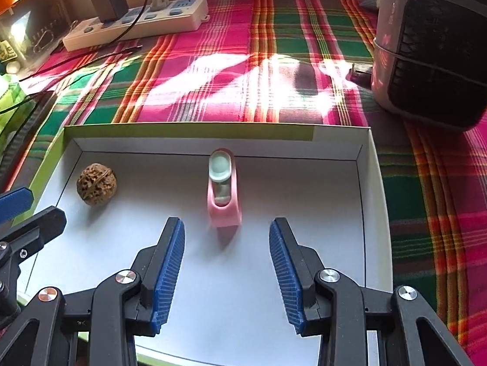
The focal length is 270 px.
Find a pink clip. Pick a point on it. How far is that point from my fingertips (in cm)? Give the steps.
Where the fingertips would meet: at (226, 232), depth ≈ 12.9 cm
Pink clip: at (222, 206), depth ≈ 15.3 cm
Forward = object depth - fingertip depth = 15.3 - 12.9 = 2.4 cm
Right of the fingertips ≈ -0.2 cm
Down from the fingertips ≈ -0.8 cm
Total distance = √(forward² + right² + down²) = √(2.4² + (-0.2)² + (-0.8)²) = 2.5 cm
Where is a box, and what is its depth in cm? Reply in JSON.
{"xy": [227, 330], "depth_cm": 12.9}
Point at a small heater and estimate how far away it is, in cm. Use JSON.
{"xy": [435, 84], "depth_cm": 15.0}
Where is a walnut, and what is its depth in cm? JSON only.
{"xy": [96, 184], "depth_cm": 17.6}
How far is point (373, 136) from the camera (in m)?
0.192
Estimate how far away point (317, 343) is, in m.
0.116
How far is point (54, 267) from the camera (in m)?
0.163
